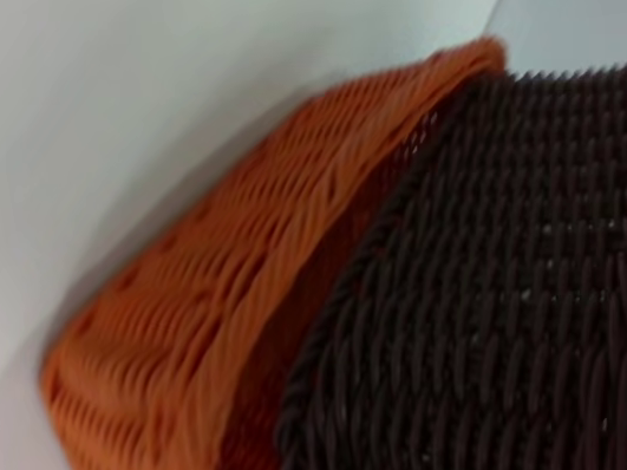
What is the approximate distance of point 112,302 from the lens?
270mm

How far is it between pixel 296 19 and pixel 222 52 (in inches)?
2.57

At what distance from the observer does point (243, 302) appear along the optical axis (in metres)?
0.231

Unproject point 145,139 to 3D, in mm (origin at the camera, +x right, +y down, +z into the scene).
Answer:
(-66, -38, 284)

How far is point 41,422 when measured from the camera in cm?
26.7

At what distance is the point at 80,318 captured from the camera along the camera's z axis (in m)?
0.269

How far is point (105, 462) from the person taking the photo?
0.242 m

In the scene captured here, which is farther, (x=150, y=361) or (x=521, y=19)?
(x=521, y=19)

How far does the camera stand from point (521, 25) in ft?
2.211

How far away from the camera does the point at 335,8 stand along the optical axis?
0.400 m

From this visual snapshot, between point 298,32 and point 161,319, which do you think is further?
point 298,32

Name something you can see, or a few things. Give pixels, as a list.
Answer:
- brown weave [514, 301]

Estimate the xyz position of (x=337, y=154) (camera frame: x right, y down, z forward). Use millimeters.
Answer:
(9, -32, 283)

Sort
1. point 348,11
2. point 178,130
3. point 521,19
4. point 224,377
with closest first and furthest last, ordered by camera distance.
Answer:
point 224,377 < point 178,130 < point 348,11 < point 521,19

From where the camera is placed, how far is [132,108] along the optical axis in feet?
0.898

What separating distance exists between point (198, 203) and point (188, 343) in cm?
9.9

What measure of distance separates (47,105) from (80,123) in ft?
0.052

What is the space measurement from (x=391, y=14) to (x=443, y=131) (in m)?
0.186
